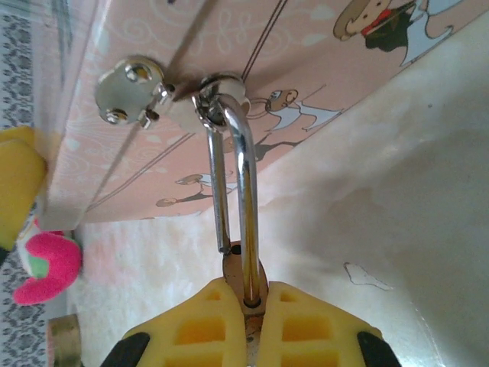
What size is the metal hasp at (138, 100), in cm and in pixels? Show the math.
Real size ~ 1.7 cm
Opposite edges: (112, 68), (155, 122)
Size in pixels = sqrt((155 - 112)**2 + (122 - 68)**2) = 69 px
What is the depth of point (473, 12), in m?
0.077
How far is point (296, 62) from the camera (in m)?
0.075
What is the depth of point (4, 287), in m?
0.601
